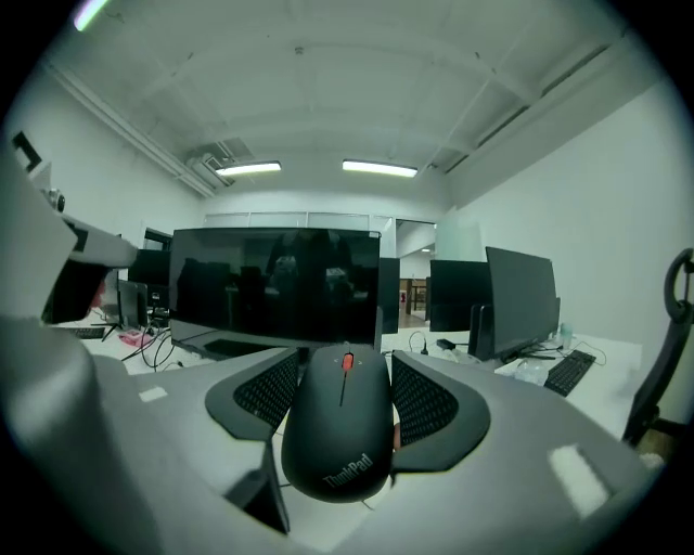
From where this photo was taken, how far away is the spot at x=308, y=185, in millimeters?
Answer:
approx. 2869 mm
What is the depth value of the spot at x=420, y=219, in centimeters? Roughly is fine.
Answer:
approx. 297 cm
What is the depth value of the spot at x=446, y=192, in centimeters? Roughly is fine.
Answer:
approx. 303 cm
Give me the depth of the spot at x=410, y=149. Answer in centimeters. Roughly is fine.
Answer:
approx. 251 cm
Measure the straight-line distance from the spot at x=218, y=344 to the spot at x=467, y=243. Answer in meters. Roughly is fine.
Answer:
approx. 3.31 m
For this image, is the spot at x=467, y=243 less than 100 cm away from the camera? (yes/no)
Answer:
no
